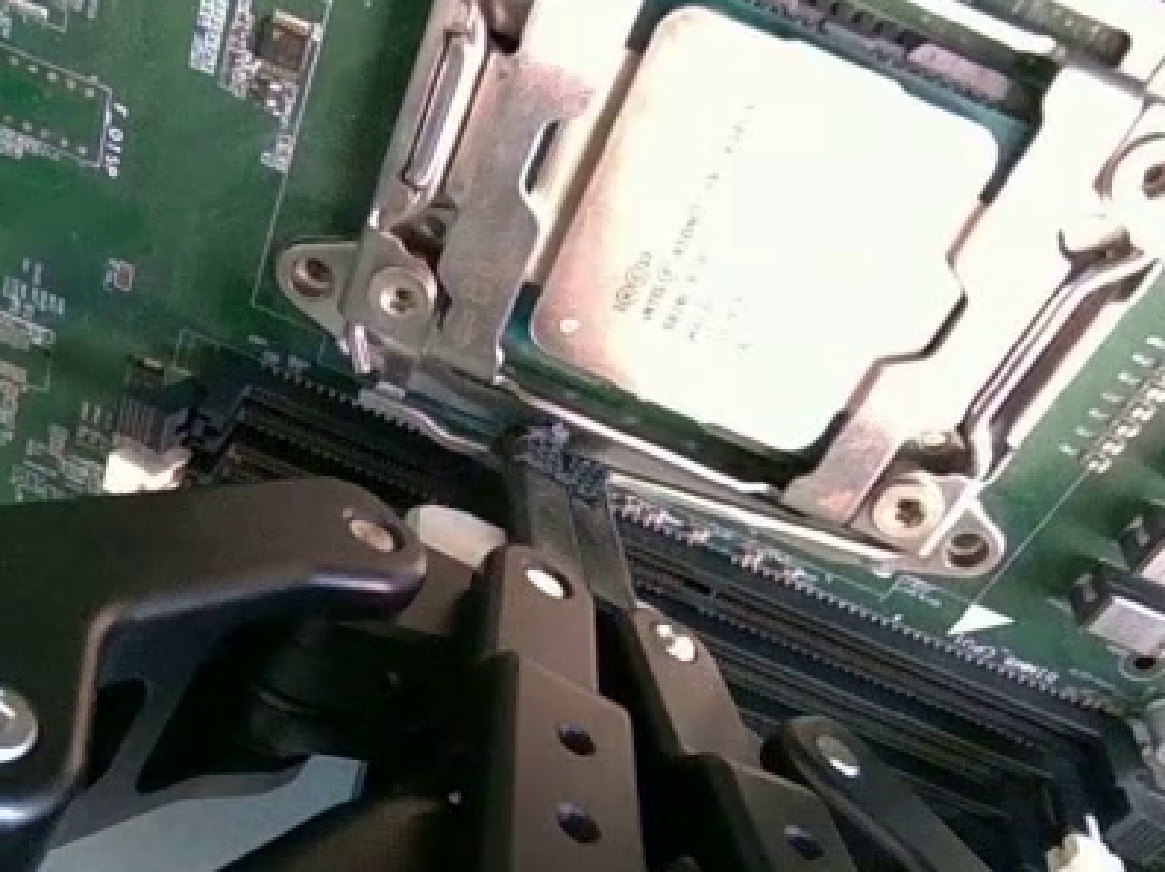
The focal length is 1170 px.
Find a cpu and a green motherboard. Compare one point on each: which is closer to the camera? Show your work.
Cpu: pixel (779, 227), depth ≈ 12.8 cm
Green motherboard: pixel (101, 201), depth ≈ 15.2 cm
Comparison: 12.8 < 15.2
Closer: cpu
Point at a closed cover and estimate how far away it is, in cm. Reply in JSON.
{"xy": [1110, 201], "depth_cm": 12.1}
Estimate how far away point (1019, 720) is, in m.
0.167
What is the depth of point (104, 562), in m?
0.092
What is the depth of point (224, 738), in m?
0.112
